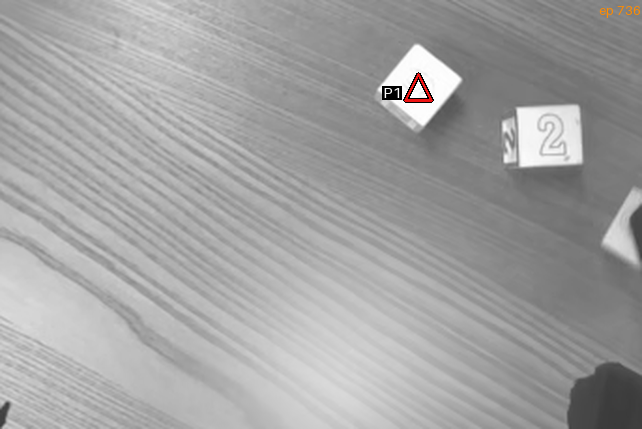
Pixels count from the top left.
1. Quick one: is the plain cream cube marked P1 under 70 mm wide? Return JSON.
{"result": true}
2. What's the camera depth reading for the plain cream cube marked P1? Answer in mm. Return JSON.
{"result_mm": 296}
